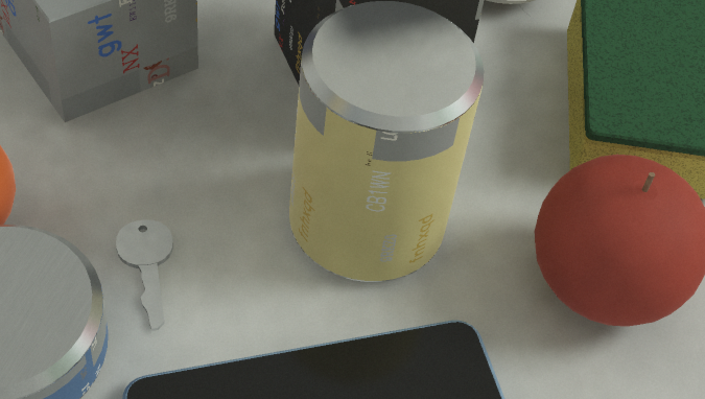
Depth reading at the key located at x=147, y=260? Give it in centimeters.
about 50.4 cm

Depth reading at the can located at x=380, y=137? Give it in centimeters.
about 43.1 cm

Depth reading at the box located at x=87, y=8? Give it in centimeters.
about 51.0 cm

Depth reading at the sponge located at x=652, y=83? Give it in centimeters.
about 55.7 cm

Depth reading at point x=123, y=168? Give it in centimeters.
about 54.0 cm

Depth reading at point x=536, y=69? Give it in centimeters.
about 61.0 cm

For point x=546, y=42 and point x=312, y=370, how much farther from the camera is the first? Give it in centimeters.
about 15.3 cm

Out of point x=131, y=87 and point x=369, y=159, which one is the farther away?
point x=131, y=87

